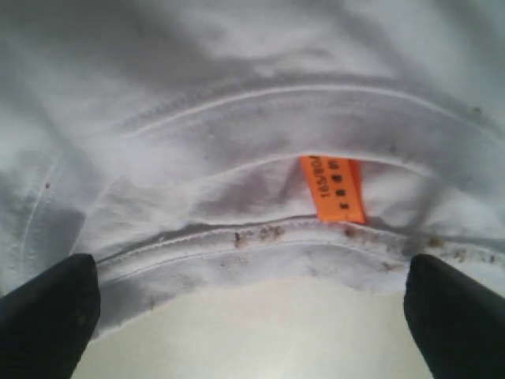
From the camera, how far is the orange neck tag at (x=333, y=189)? (in meters) No need to be exact.
=> approx. 0.12 m
Is the orange neck tag at (x=333, y=189)'s width under 0.04 m? True or false?
=> true
